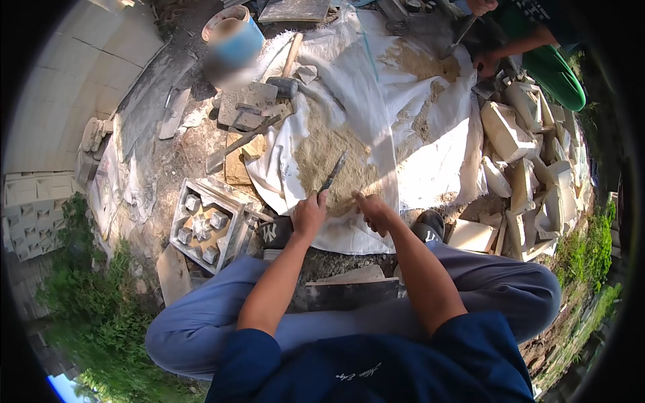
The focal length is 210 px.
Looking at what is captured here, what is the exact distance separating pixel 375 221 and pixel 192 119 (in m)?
0.774

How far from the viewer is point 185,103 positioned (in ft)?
2.161

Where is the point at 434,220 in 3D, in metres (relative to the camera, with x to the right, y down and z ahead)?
(0.361, 0.038, 0.571)

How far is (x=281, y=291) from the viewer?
0.407 m

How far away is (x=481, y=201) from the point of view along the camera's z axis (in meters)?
0.589

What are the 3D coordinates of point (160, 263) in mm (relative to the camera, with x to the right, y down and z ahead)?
(-711, 249, 711)

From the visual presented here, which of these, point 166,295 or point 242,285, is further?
point 166,295

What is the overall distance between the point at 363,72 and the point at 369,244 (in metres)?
0.552

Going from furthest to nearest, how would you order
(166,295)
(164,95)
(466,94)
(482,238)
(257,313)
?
(164,95) > (166,295) > (482,238) > (466,94) > (257,313)

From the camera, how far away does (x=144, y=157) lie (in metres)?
0.725

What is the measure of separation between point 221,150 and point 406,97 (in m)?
0.639

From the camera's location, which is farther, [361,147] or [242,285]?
[361,147]

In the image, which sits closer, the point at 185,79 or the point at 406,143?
the point at 406,143

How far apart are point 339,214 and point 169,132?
784 millimetres

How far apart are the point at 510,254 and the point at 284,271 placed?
87.0 cm

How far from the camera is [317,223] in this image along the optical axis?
0.523m

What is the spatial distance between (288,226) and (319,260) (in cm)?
14.4

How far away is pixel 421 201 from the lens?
593mm

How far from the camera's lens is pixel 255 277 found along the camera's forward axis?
468 millimetres

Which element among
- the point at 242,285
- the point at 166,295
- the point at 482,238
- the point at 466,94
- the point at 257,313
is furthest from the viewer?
the point at 166,295

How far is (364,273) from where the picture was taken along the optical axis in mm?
574

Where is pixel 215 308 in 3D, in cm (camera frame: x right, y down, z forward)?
(-22.6, 22.0, 37.8)

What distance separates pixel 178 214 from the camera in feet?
1.824
